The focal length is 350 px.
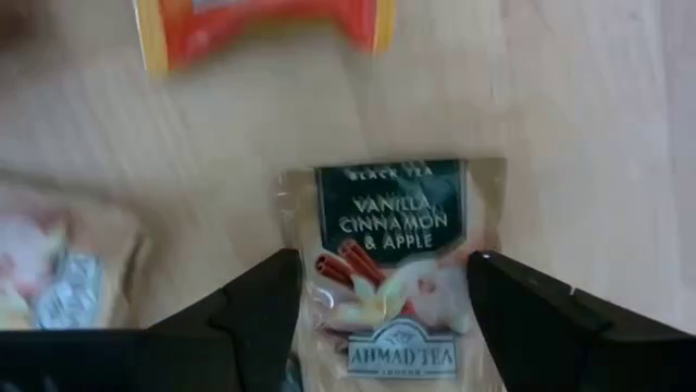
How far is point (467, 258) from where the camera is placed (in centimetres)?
10.0

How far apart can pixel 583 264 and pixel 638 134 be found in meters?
0.04

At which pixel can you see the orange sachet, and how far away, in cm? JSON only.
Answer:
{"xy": [218, 20], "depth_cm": 7.7}

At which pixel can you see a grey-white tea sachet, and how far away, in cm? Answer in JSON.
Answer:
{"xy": [394, 271], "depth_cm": 9.8}

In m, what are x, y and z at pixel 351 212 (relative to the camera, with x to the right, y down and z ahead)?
(0.000, 0.004, 0.093)

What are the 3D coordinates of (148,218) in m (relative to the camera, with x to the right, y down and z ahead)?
(-0.051, 0.005, 0.088)

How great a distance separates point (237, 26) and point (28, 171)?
0.06 metres

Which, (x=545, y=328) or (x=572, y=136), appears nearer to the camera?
(x=545, y=328)

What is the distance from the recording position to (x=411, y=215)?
9.4 centimetres

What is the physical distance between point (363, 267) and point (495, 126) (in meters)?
0.05

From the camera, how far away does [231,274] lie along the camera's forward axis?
0.10 meters

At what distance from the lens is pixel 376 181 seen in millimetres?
92

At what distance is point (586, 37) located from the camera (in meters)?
0.09

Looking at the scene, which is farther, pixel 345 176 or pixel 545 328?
pixel 345 176

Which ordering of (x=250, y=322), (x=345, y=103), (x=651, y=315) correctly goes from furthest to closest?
(x=651, y=315), (x=345, y=103), (x=250, y=322)

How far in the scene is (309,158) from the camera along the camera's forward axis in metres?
0.09

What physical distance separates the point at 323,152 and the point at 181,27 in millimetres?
42

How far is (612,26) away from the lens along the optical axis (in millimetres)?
89

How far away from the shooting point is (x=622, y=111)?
0.10 metres
